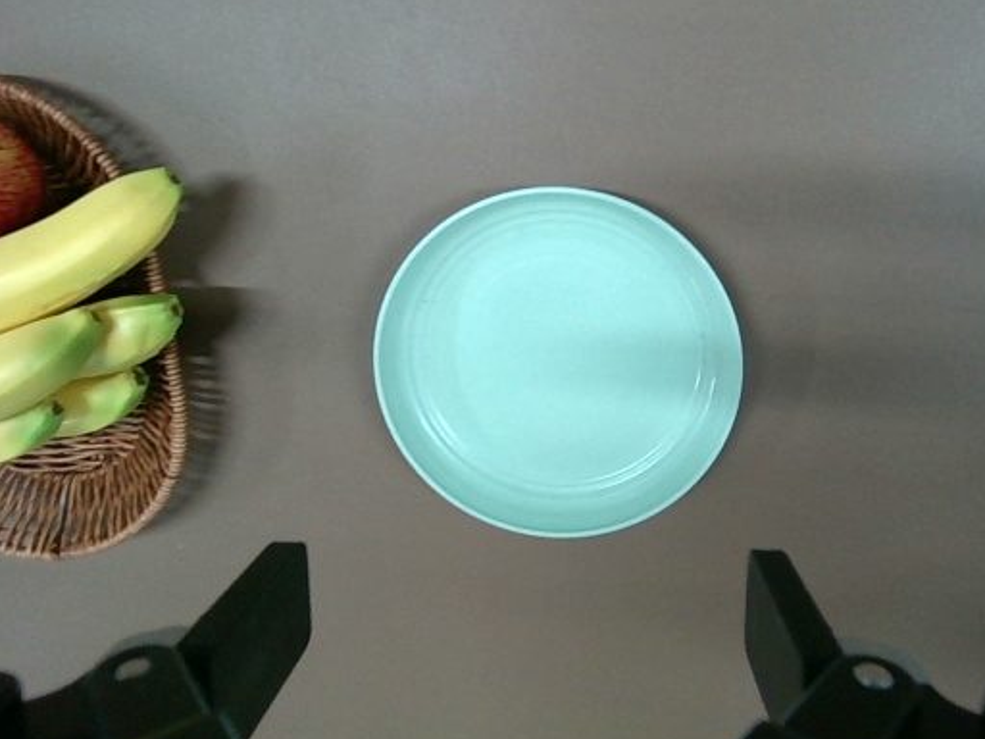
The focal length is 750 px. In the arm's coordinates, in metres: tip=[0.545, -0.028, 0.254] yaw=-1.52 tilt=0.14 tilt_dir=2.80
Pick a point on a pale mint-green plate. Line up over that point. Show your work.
Pale mint-green plate: at (558, 343)
Spot straight below the gripper: (581, 320)
Error right in the image ≈ -0.013 m
Error up in the image ≈ -0.013 m
Image right, in the arm's axes = (cos(yaw), sin(yaw)) = (cos(-1.52), sin(-1.52)) = (0.051, -0.999)
Image up, in the arm's axes = (-sin(yaw), cos(yaw)) = (0.999, 0.051)
Move = error right · image right + error up · image up = -0.013 · (0.051, -0.999) + (-0.013) · (0.999, 0.051) = (-0.014, 0.012) m
Goal = tip + move = (0.545, -0.028) + (-0.014, 0.012) = (0.531, -0.016) m
Distance to move = √((-0.014)² + 0.012²) = 0.018 m
Lined up before the move (within 0.02 m)? 0.018 < 0.02, so yes
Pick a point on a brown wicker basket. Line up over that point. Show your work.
Brown wicker basket: at (79, 493)
Spot straight below the gripper: (581, 320)
Error right in the image ≈ -0.308 m
Error up in the image ≈ -0.107 m
Image right, in the arm's axes = (cos(yaw), sin(yaw)) = (cos(-1.52), sin(-1.52)) = (0.051, -0.999)
Image up, in the arm's axes = (-sin(yaw), cos(yaw)) = (0.999, 0.051)
Move = error right · image right + error up · image up = -0.308 · (0.051, -0.999) + (-0.107) · (0.999, 0.051) = (-0.123, 0.302) m
Goal = tip + move = (0.545, -0.028) + (-0.123, 0.302) = (0.422, 0.274) m
Distance to move = √((-0.123)² + 0.302²) = 0.326 m
Lined up before the move (within 0.02 m)? 0.326 ≥ 0.02, so no
